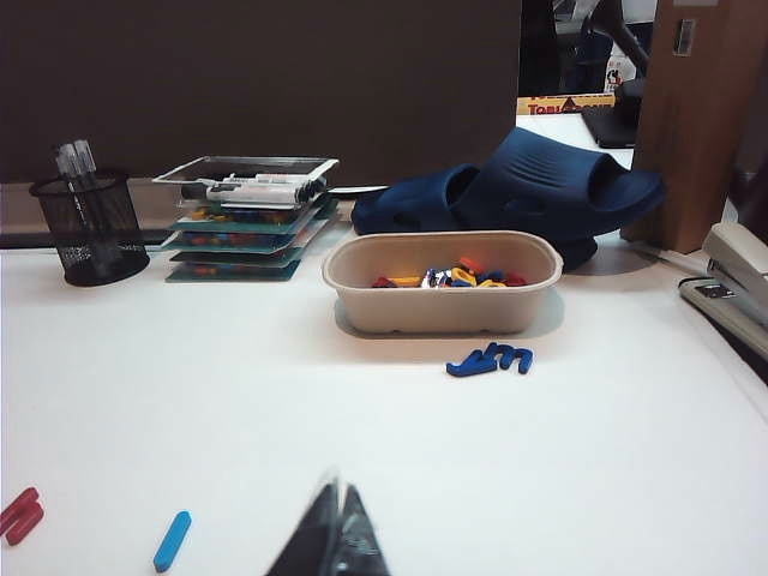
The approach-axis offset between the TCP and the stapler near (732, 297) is 30 cm.
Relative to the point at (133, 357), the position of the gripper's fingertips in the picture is lower.
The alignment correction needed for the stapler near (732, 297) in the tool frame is 27 cm to the right and 15 cm down.
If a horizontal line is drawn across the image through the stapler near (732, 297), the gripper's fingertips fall below it.
